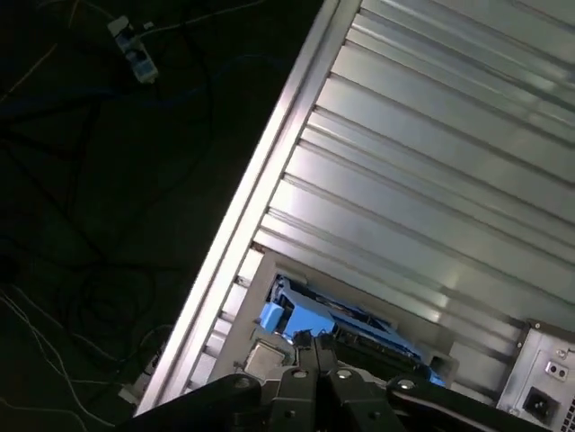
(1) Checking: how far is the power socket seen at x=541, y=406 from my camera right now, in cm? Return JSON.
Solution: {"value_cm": 32.7}
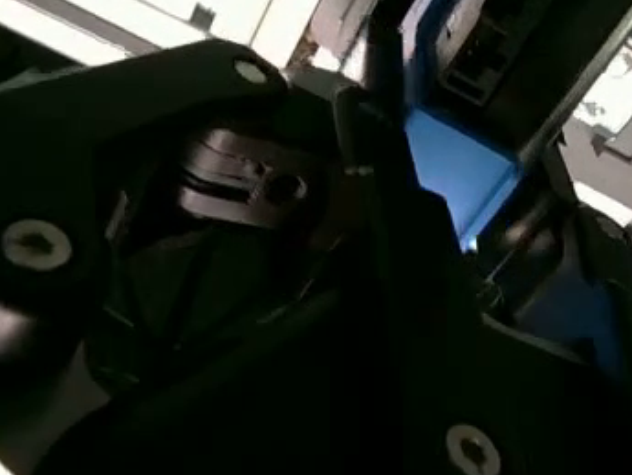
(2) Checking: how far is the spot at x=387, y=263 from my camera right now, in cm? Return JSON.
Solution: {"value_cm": 8.3}
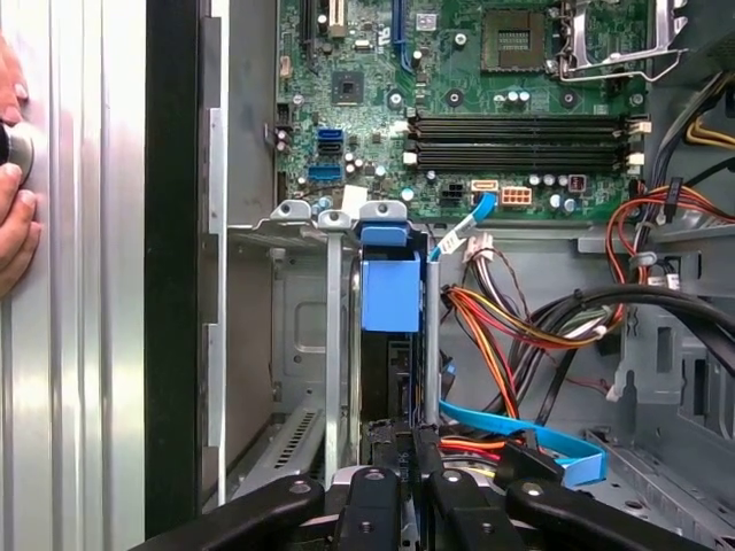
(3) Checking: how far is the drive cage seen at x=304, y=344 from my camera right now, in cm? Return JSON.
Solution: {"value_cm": 32.9}
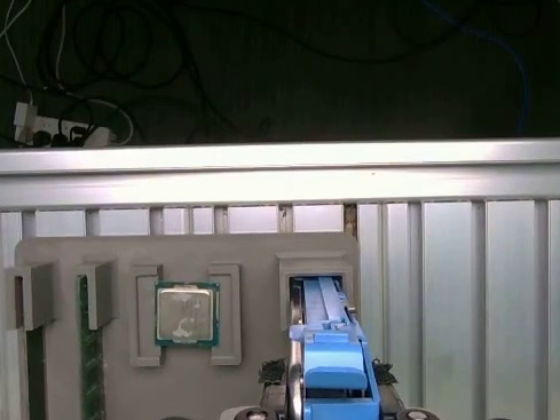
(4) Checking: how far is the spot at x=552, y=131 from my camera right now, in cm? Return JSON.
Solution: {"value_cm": 105.8}
